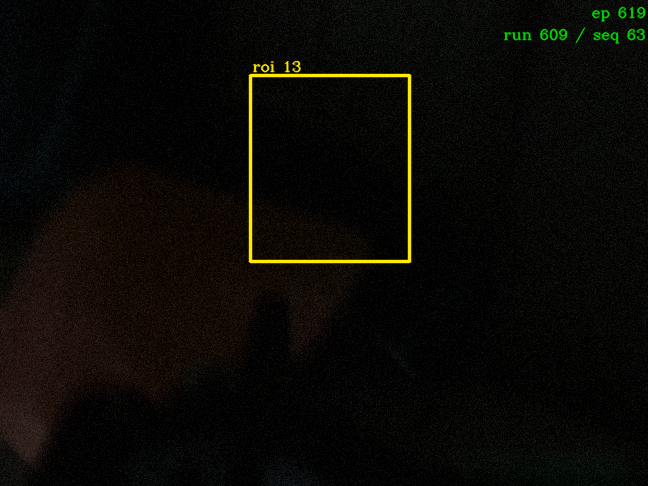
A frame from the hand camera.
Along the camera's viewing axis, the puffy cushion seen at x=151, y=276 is 61cm out.
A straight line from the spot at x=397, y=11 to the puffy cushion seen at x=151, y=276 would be 46cm long.
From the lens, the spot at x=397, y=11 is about 81cm away.
